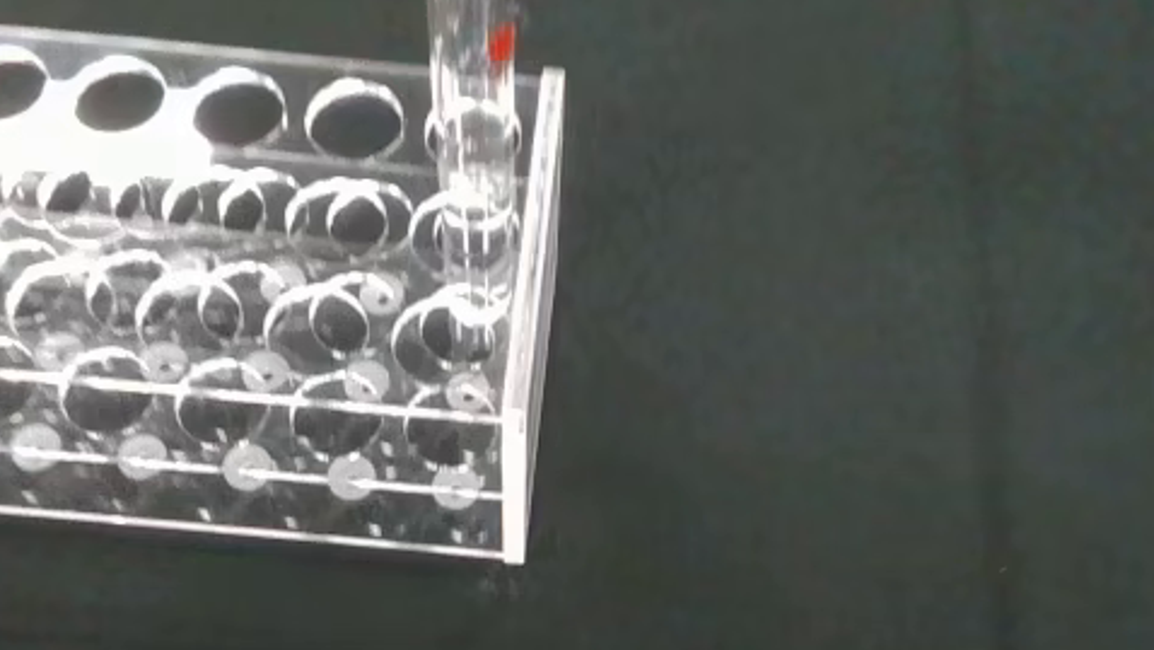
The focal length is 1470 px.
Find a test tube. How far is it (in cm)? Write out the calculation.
Location: (462, 134)
Endpoints: (429, 60), (511, 59)
Span in pixels = √((511 - 429)² + (60 - 59)²) = 82 px
Actual span ≈ 1.5 cm
Depth = focal length × actual span / span in pixels = 1470 × 1.5 / 82 = 26.9 cm
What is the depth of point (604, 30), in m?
0.399
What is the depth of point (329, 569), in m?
0.330
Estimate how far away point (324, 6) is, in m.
0.398
